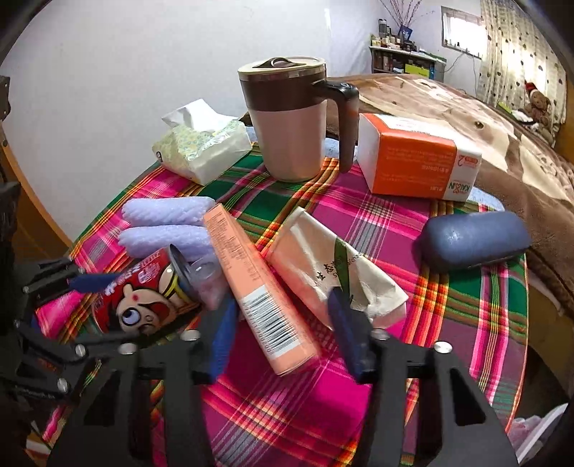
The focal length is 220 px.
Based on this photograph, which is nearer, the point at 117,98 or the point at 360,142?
the point at 360,142

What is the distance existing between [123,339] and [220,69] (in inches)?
51.33

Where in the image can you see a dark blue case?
(473, 238)

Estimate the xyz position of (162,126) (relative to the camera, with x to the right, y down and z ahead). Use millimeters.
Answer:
(-613, -575, 918)

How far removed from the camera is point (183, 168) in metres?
0.249

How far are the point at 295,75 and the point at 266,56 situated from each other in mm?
1320

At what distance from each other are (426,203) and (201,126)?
29.4cm

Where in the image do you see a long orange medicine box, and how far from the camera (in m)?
[251, 283], 0.102 m

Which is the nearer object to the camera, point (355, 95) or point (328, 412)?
point (328, 412)

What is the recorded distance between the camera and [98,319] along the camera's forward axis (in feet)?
0.337

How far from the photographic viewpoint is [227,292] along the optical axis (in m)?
0.108

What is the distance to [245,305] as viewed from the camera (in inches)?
3.80

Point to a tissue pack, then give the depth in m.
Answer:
(201, 150), 0.240 m

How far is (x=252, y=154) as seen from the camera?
0.301 m

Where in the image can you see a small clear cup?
(208, 277)

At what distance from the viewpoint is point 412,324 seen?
0.129 m

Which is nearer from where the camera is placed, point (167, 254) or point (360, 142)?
point (167, 254)

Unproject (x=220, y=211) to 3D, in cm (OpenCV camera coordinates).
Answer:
(-3.9, -1.8, 13.7)

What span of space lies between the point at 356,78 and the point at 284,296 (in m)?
0.964

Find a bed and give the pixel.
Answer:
[484, 118]

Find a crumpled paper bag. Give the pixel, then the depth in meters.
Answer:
(334, 265), 0.116 meters

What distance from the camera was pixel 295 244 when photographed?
12.1cm

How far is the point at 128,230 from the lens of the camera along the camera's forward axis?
18.2 cm
